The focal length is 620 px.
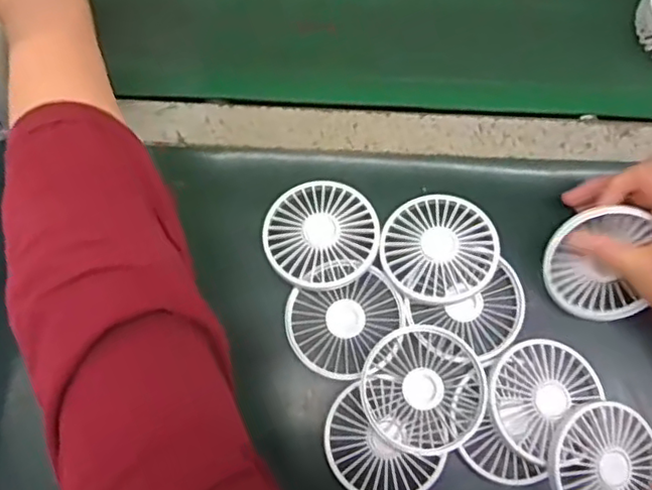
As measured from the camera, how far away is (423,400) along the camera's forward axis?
1.444 ft

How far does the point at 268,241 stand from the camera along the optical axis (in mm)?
478

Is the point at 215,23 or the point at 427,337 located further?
the point at 215,23

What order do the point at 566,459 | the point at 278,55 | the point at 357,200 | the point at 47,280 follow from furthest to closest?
the point at 278,55
the point at 357,200
the point at 566,459
the point at 47,280

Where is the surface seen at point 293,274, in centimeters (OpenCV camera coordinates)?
(-2.4, 2.2, 46.4)

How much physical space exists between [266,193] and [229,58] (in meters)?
0.14

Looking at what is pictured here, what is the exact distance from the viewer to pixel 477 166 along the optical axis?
49.4cm

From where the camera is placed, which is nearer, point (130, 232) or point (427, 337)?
point (130, 232)

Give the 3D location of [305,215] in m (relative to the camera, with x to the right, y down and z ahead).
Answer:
(-0.016, -0.023, 0.483)

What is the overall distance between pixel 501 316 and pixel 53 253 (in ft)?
1.06

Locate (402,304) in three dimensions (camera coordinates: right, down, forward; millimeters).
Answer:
(59, 46, 470)

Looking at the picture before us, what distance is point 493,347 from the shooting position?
0.47 meters

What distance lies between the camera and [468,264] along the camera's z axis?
18.18 inches

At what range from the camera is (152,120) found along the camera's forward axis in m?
0.51

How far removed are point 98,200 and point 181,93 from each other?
0.26m

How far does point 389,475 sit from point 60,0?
1.316 feet

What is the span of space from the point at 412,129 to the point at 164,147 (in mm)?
205

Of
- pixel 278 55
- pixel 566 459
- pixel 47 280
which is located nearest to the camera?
pixel 47 280

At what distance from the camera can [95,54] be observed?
1.373 feet

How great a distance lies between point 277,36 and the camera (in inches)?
21.36

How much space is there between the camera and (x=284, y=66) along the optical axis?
0.54 meters

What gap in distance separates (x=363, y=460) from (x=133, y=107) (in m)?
0.34

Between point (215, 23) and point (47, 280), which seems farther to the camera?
point (215, 23)
